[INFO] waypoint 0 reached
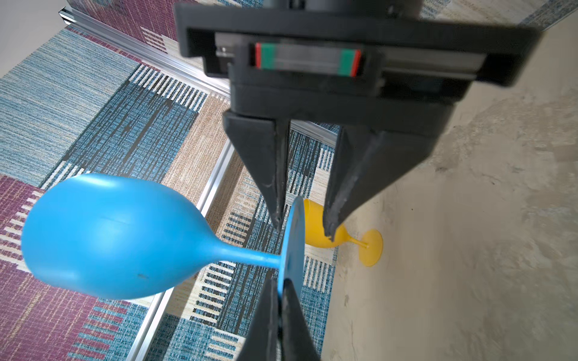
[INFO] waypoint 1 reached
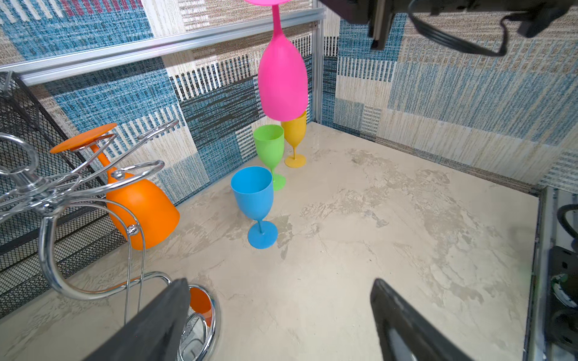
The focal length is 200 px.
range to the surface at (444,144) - 65 centimetres
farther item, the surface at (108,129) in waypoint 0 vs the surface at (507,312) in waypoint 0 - the surface at (108,129) in waypoint 0
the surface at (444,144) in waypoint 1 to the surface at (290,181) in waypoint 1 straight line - 51 centimetres
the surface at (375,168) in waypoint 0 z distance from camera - 7 centimetres
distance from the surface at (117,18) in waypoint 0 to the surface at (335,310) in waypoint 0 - 90 centimetres
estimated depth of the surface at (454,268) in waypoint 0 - 27 centimetres
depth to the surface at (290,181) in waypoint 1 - 64 centimetres
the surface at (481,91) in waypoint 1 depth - 53 centimetres
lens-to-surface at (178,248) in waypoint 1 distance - 50 centimetres
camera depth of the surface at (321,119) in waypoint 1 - 96 centimetres
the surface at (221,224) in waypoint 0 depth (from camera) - 54 centimetres
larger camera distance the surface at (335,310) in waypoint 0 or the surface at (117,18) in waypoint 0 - the surface at (117,18) in waypoint 0
